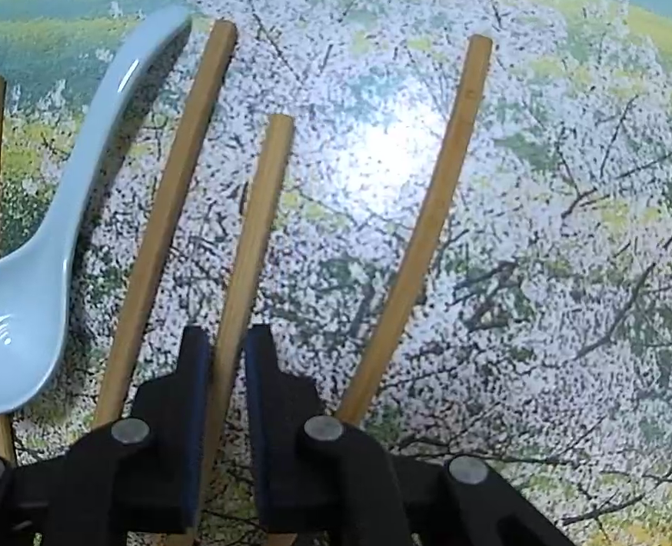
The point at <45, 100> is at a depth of 141mm.
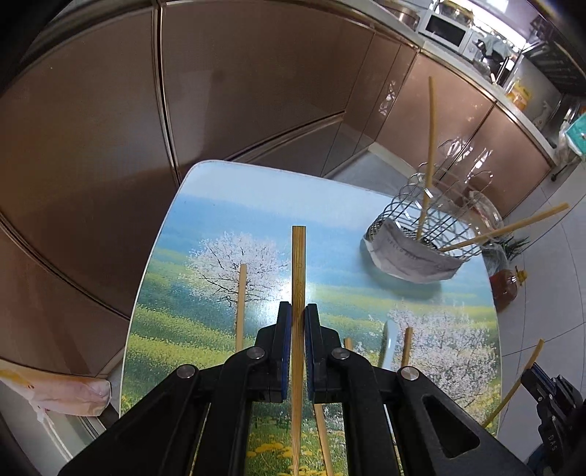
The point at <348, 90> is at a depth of 529mm.
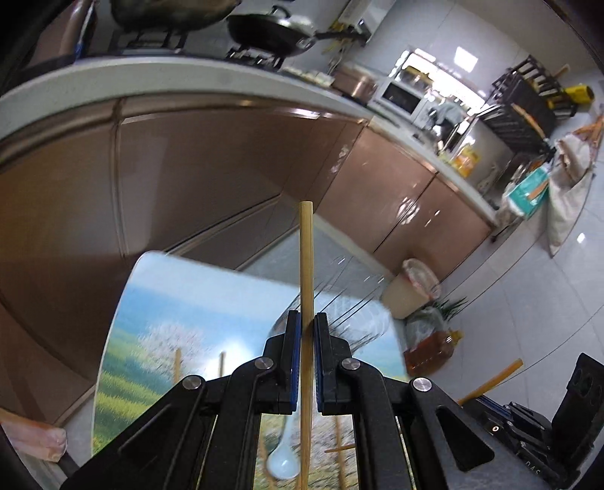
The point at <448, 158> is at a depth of 1272mm.
